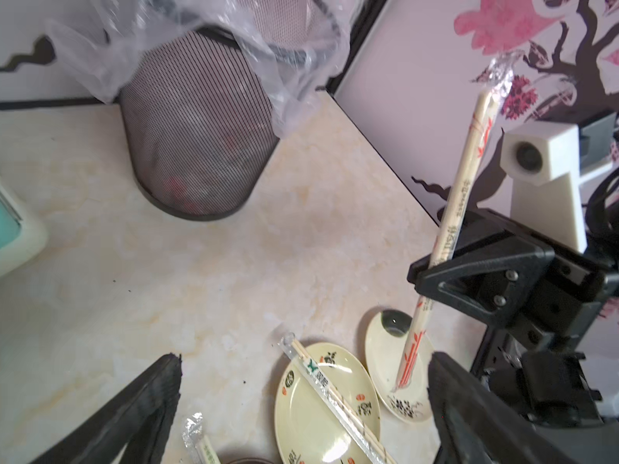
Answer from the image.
I want to know how far pixel (452, 387) is from the camera.
(A) 19.5 cm
(B) 29.4 cm
(C) 12.9 cm
(D) 8.5 cm
Answer: (D)
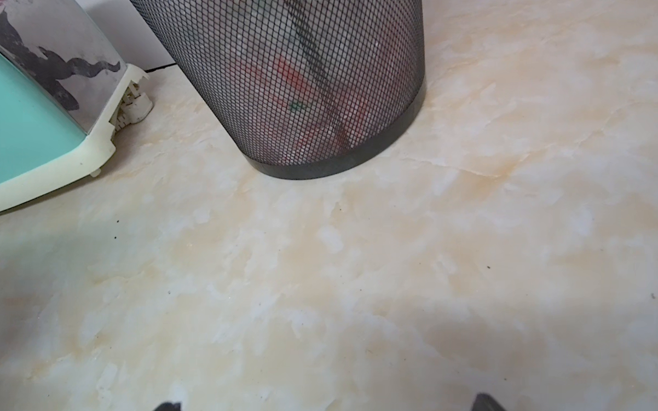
I want to know how far pixel (251, 337) is from the camera.
(A) 23.7 cm
(B) 15.6 cm
(C) 36.1 cm
Answer: (A)
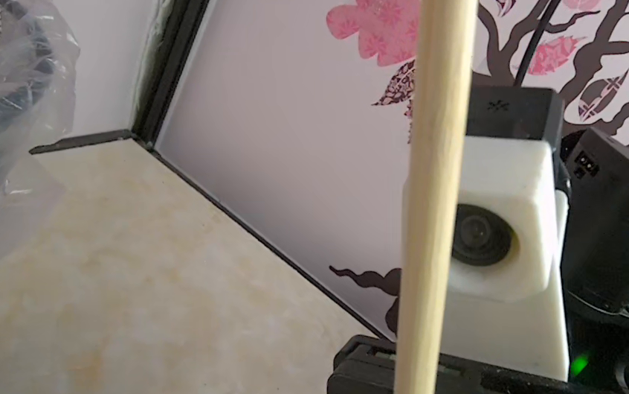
I want to know how far pixel (97, 208) is from the camera.
(A) 141.3 cm
(B) 66.3 cm
Answer: (B)
